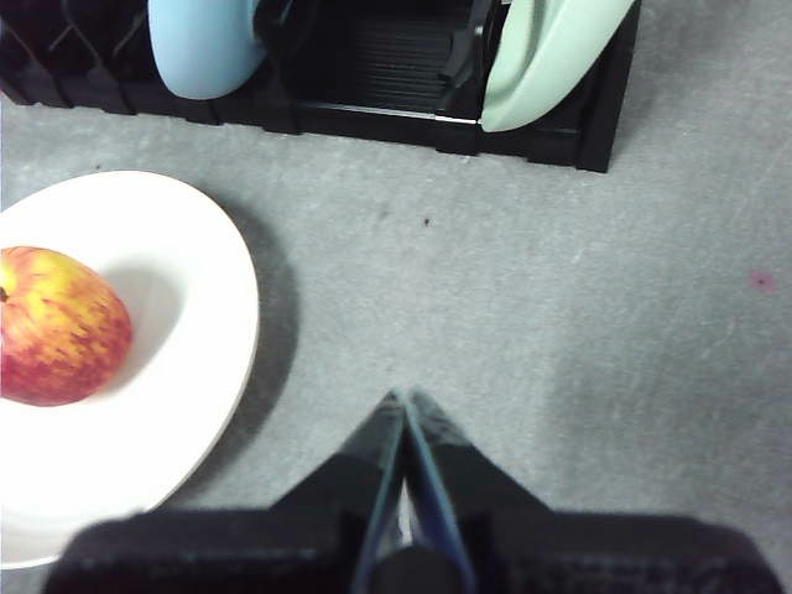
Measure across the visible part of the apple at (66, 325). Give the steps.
Actual span ≈ 6.8 cm
Endpoints: (66, 255), (66, 404)
Span in the image = 404 − 255 = 149 px
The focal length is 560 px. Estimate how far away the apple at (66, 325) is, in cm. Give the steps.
Distance = focal length × actual span ÷ span in the image = 560 × 6.8 ÷ 149 = 25.6 cm
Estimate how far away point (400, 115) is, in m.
0.306
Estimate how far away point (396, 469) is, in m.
0.105
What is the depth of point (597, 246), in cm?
27.6
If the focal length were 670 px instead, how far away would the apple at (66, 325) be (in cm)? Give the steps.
Distance = focal length × actual span ÷ span in the image = 670 × 6.8 ÷ 149 = 30.6 cm
